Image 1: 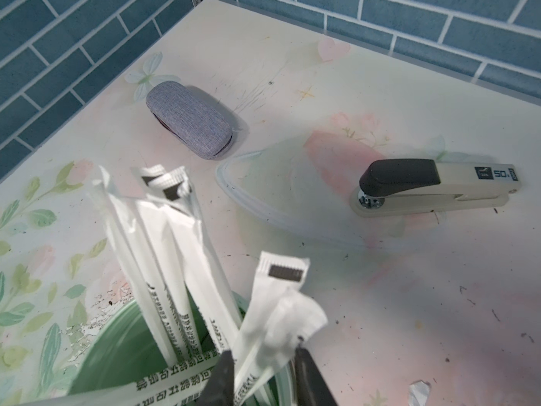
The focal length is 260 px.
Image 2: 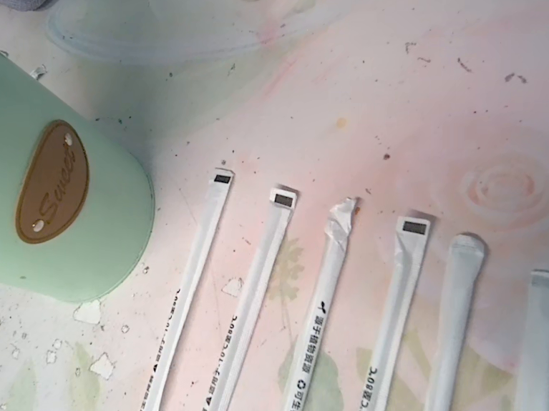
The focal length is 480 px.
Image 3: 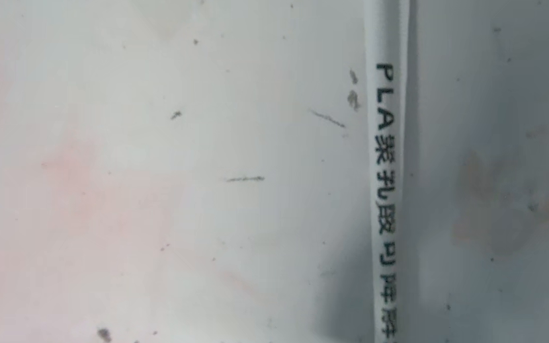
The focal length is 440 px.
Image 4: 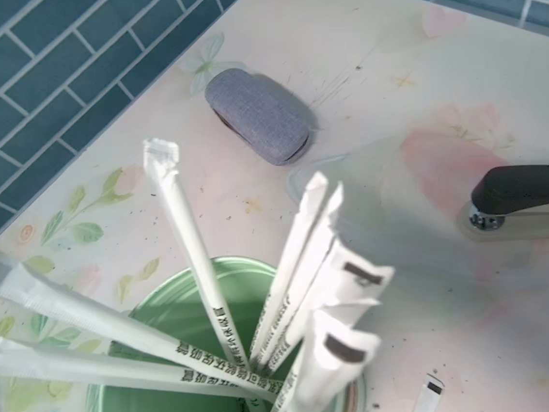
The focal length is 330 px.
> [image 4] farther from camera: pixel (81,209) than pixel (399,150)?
Yes
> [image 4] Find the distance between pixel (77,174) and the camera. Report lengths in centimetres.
49.6
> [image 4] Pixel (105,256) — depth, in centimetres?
40.6
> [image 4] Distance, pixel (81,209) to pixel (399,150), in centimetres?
40.8
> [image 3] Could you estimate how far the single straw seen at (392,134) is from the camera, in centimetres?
10.9
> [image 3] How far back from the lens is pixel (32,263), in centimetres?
12.9
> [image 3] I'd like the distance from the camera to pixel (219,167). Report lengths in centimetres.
11.8
